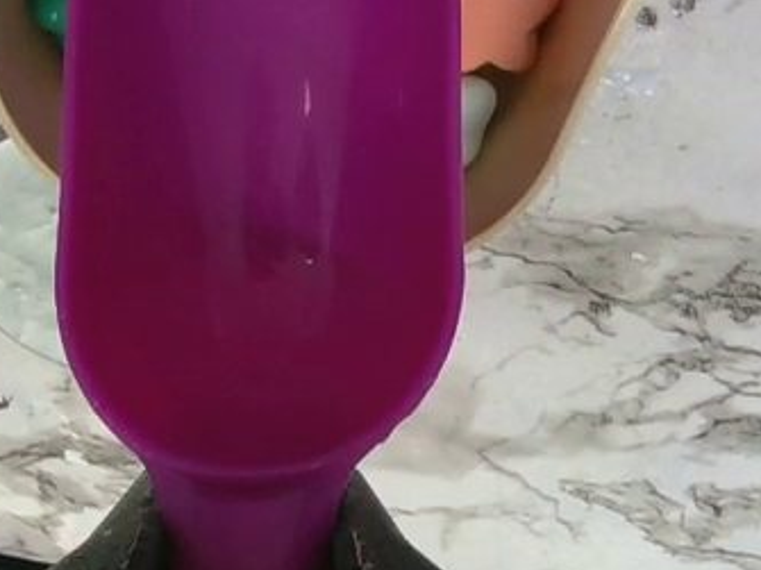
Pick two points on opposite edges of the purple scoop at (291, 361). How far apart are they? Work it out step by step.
Real size: about 5.1 cm
Edges: (71, 361), (441, 361)
Size in the image = 441 - 71 = 370 px
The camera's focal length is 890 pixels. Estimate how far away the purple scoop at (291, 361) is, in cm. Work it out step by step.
Depth = focal length * real size / size in the image = 890 * 5.1 / 370 = 12.3 cm
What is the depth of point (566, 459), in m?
0.281
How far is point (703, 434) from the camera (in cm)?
26.8
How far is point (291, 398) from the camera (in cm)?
12.4
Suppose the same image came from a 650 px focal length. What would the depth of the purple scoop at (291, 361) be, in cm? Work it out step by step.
Depth = focal length * real size / size in the image = 650 * 5.1 / 370 = 9.0 cm
